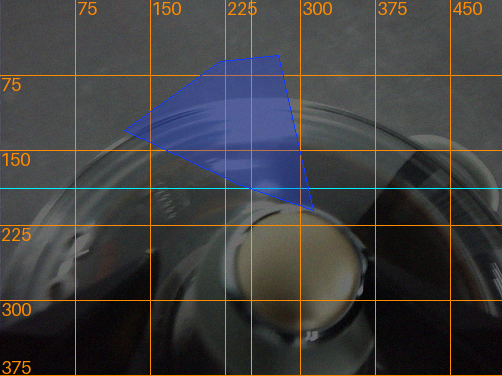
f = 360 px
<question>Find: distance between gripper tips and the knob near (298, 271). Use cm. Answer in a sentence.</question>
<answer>I'd put it at 2.5 centimeters.</answer>
